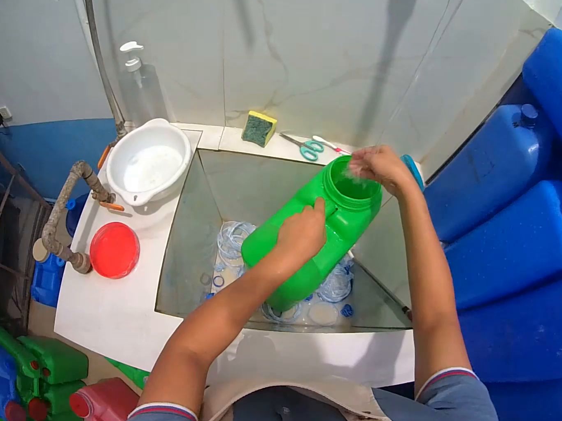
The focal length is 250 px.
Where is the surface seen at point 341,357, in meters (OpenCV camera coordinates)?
(0.116, 0.288, 0.428)

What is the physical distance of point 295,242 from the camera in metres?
0.381

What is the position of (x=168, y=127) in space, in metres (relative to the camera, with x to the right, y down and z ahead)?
(-0.272, -0.199, 0.544)

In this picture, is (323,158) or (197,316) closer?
(197,316)

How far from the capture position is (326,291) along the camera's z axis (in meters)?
0.884

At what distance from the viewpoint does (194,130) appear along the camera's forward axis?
0.643m

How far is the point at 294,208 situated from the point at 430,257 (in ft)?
0.993

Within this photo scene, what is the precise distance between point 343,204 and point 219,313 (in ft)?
1.020

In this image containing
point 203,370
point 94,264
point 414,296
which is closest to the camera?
point 203,370

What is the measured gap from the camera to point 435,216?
23.05 inches

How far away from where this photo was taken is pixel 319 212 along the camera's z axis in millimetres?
420

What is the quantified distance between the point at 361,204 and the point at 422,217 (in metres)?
0.159

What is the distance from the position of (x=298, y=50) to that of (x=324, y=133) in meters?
0.270

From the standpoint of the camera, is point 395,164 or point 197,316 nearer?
point 197,316

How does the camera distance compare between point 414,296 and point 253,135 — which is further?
point 253,135

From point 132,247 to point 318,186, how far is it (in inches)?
16.16

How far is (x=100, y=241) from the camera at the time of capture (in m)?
0.444

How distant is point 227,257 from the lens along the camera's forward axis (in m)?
0.899

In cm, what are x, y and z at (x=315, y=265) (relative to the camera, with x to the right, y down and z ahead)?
(6.5, 10.5, 46.8)

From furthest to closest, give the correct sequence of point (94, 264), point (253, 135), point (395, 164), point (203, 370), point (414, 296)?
point (253, 135) → point (94, 264) → point (395, 164) → point (414, 296) → point (203, 370)

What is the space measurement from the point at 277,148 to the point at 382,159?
32.9 cm

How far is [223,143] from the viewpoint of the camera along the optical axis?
63.3cm

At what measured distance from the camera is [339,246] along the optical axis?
504 millimetres
